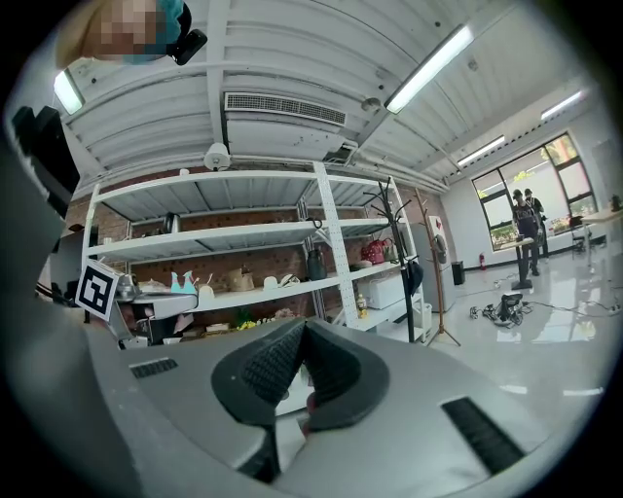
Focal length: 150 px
Hey, which is nearer the camera, the point at (x=407, y=163) or the point at (x=224, y=167)? Use a full sentence.
Comparing the point at (x=407, y=163) with the point at (x=224, y=167), the nearer to the camera is the point at (x=224, y=167).
Determine whether the point at (x=426, y=239) or the point at (x=197, y=179) is closer to the camera. Use a full sentence.
In this photo, of the point at (x=426, y=239) and the point at (x=197, y=179), the one closer to the camera is the point at (x=197, y=179).
At what distance from the camera does the point at (x=433, y=343) appear? Use a full sentence.
The depth of the point at (x=433, y=343) is 1.17 m.
distance camera the point at (x=273, y=137)
Use a full sentence.
Seen from the camera, the point at (x=273, y=137) lies at a depth of 1.35 m.
At what distance from the camera does the point at (x=271, y=165) appear? Use a full sentence.
From the viewpoint of this photo, the point at (x=271, y=165) is 1.72 m away.
Can you estimate how far the point at (x=426, y=239) is from the point at (x=271, y=165)? Use a full sentence.
A straight line from the point at (x=271, y=165) to the point at (x=426, y=239) would be 2.44 m long.
